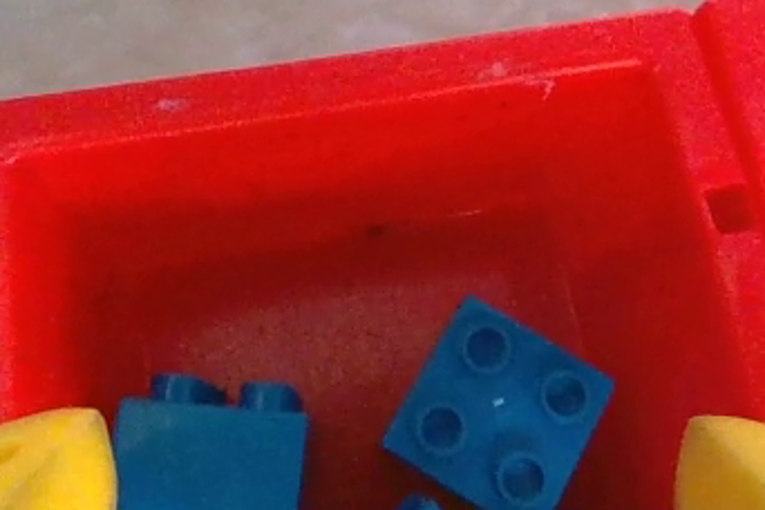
Imagine arms parked at each side of the frame. Which arm, left or right, would need to stretch more to reach the blue lego at x=499, y=414?
Left.
Which side of the blue lego at x=499, y=414 would you tap to send it away from the middle of the picture, left or right?
Left.
